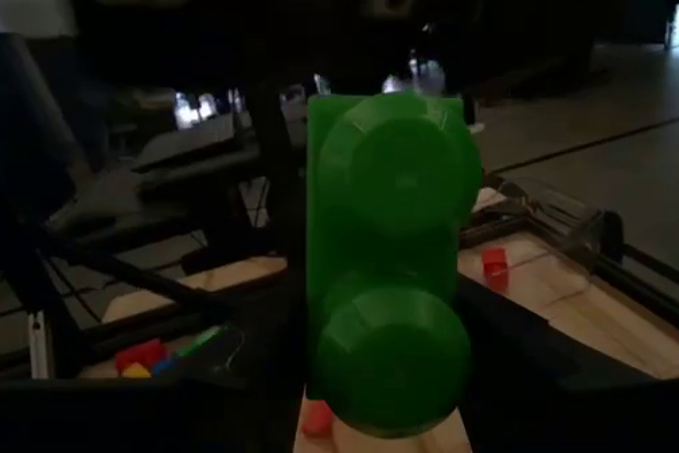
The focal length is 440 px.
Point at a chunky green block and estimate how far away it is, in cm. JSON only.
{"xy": [391, 152], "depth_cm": 7.0}
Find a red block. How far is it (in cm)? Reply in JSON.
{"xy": [149, 352], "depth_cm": 58.7}
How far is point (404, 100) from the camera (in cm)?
7.3
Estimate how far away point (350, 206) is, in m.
0.073
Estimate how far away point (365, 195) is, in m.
0.071
